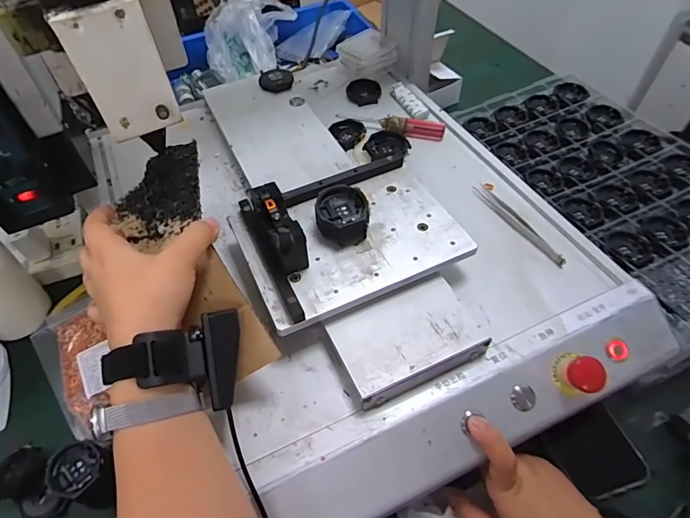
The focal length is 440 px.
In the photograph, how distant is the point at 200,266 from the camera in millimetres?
347

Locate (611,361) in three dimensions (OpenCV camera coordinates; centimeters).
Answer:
(23.2, 8.9, 40.0)

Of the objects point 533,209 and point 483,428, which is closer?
point 483,428

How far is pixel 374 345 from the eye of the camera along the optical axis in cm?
37.3

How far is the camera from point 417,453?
0.35 m

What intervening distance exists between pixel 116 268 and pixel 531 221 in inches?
15.75

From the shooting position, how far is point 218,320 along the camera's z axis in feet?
1.04

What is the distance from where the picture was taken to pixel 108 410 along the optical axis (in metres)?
0.27

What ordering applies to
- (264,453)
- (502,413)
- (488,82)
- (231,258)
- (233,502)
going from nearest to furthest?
(233,502), (264,453), (502,413), (231,258), (488,82)

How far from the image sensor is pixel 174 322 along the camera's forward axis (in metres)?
0.30

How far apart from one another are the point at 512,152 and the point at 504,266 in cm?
28.5

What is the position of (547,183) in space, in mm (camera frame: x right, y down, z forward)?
(278, -104, 626)

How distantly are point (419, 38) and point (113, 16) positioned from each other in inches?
17.35

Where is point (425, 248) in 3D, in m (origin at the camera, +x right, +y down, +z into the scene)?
(0.073, -0.009, 0.414)

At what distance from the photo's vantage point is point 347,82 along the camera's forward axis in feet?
2.14

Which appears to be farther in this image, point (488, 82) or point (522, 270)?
point (488, 82)

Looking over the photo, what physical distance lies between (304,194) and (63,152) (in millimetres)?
291

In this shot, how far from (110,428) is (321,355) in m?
0.18

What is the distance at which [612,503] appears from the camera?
0.45 m

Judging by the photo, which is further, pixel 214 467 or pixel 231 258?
pixel 231 258

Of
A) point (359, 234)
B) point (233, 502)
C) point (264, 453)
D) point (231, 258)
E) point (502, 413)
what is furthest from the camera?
point (231, 258)

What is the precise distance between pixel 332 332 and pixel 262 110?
349 millimetres

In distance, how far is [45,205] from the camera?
1.637 ft
